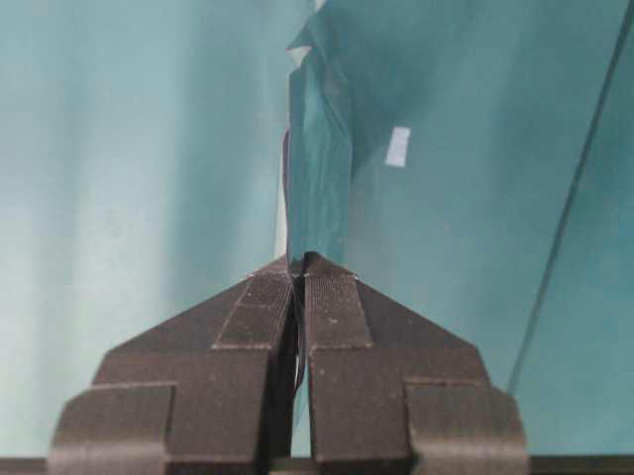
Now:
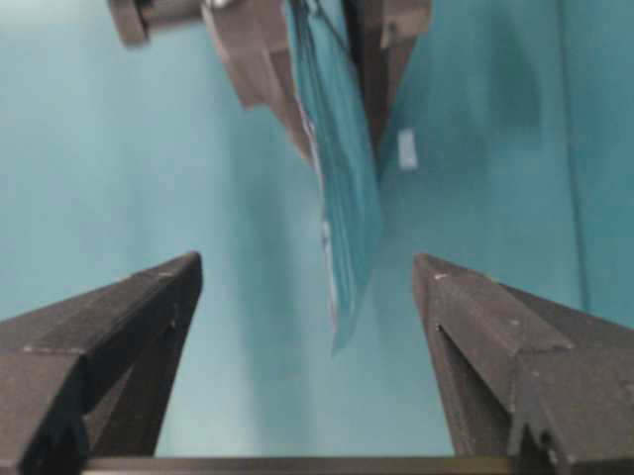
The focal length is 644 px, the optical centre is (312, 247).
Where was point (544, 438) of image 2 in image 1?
on the gripper
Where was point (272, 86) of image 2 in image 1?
moved
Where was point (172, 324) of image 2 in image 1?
on the gripper
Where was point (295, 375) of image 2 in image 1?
hidden
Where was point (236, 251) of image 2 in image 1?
[179, 207]
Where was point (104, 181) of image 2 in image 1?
[40, 89]
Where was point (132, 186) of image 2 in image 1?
[73, 104]
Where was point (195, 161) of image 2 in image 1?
[153, 96]
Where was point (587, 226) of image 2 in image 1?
[555, 276]
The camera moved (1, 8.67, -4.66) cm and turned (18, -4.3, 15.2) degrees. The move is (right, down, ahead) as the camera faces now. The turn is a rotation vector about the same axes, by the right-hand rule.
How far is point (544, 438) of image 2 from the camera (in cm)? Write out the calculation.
Same point in image 1: it moves with the camera, so can't triangulate
Depth ≈ 8.1 cm
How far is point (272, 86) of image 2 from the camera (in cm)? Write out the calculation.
Same point in image 1: it moved, so can't triangulate
Depth ≈ 24.7 cm
